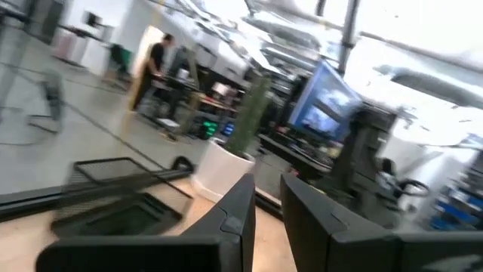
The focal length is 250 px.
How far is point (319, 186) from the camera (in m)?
0.703
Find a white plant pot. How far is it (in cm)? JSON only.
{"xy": [222, 168], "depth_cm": 62.6}
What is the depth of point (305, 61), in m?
4.942
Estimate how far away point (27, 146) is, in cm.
204.9
